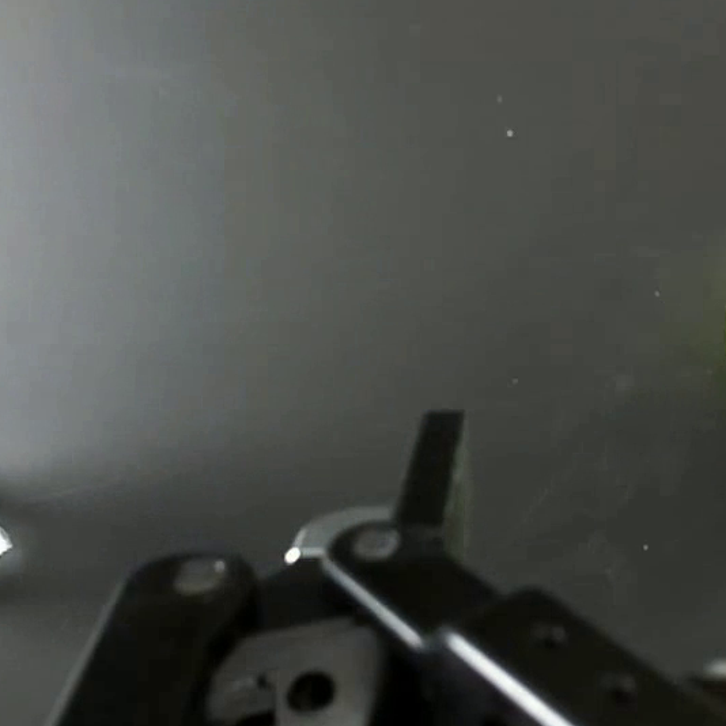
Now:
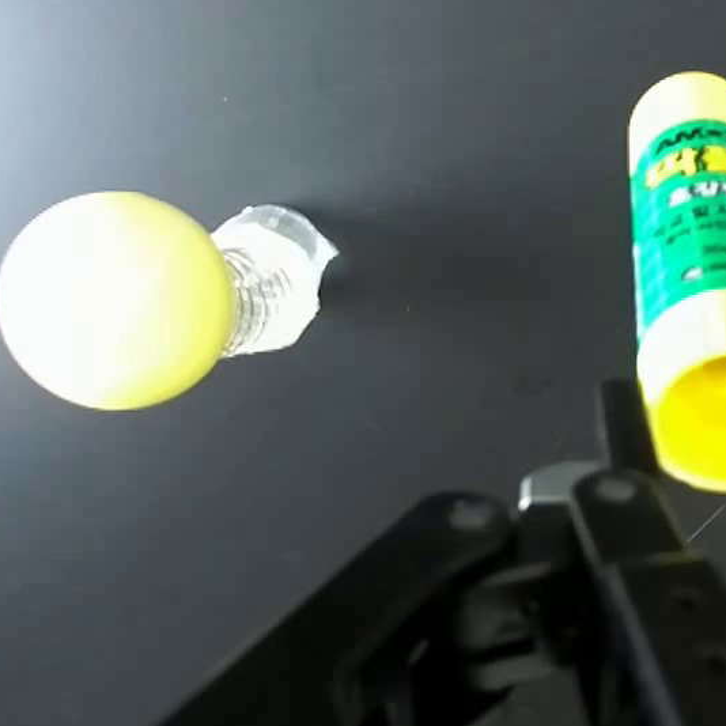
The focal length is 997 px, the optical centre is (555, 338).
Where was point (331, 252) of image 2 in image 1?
[2, 543]
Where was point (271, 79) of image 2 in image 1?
out of view
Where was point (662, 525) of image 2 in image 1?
on the gripper
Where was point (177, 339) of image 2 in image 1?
out of view
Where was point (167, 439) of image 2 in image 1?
out of view
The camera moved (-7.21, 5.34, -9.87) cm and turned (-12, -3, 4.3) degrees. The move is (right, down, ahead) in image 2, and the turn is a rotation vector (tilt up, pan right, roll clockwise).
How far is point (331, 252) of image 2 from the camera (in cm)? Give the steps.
Same point in image 1: (2, 543)
Lens distortion: small
Without the rotation = (2, 543) rotated by (12, 3, -4.3) degrees = (89, 366)
Disparity in x = 89 - 331 = -242 px
Pixels from centre = 89 - 555 = -466 px
Depth = (focal length · move right - pixels from centre · move ahead) / disparity = (997 · (-7.21) - (-466) · (-9.87)) / (-242) = (-7188.37 - 4599.42) / (-242) = -11787.79 / (-242) = 48.7 cm
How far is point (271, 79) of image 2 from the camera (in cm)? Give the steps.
Same point in image 1: out of view, so can't triangulate
Estimated depth ≈ 46.1 cm
